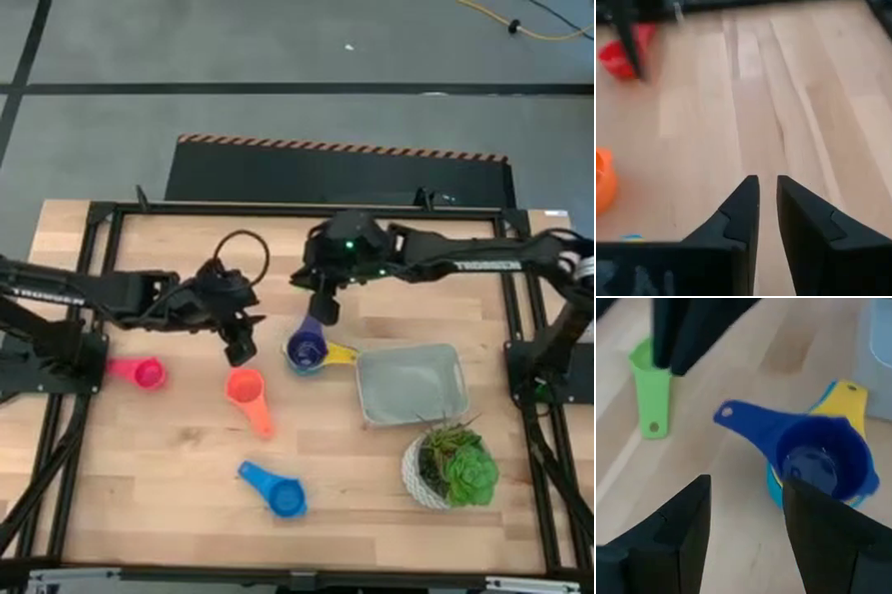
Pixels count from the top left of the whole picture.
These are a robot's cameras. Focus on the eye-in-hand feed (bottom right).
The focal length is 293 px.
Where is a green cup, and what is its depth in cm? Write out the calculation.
Position in the image: (650, 393)
Edges: (635, 391), (669, 386)
Span in pixels = √((669 - 635)² + (391 - 386)²) = 34 px
True span ≈ 3.8 cm
Distance from the camera = focal length × true span / span in pixels = 293 × 3.8 / 34 = 32.7 cm
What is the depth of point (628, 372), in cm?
36.3
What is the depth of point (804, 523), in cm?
8.3
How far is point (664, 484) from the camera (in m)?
0.289
